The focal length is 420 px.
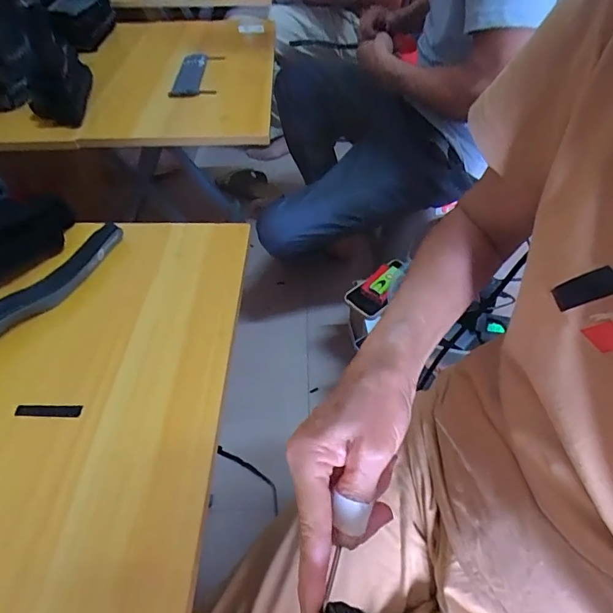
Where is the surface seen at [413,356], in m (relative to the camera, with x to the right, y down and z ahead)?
(0.066, 0.031, 0.258)

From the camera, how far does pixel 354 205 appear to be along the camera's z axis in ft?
2.581

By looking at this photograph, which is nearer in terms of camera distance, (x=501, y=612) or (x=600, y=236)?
(x=600, y=236)

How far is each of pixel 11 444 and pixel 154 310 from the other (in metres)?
0.160

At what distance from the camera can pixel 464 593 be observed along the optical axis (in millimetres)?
320

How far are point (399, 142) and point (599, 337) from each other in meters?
0.634

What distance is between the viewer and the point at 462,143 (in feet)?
2.563

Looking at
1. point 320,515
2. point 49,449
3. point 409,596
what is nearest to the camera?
point 320,515

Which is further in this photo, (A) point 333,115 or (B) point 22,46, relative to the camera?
(A) point 333,115

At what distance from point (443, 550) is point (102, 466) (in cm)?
28.0

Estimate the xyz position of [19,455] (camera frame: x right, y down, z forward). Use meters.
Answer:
(-0.220, 0.114, 0.321)

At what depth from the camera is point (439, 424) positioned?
0.376 m

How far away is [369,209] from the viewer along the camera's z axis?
2.599ft

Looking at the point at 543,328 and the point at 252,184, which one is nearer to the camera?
the point at 543,328

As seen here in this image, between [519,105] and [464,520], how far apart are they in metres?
0.295

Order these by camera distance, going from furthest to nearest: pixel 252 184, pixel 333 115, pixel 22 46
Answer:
pixel 252 184
pixel 333 115
pixel 22 46

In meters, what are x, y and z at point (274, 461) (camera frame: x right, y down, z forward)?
(-0.063, 0.306, 0.827)

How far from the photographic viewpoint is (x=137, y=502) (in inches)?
11.67

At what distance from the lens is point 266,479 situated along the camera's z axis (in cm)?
79.1

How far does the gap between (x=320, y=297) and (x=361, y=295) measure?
0.356m

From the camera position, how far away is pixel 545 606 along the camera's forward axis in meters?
0.269

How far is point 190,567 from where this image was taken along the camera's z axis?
272mm

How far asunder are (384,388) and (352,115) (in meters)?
0.934
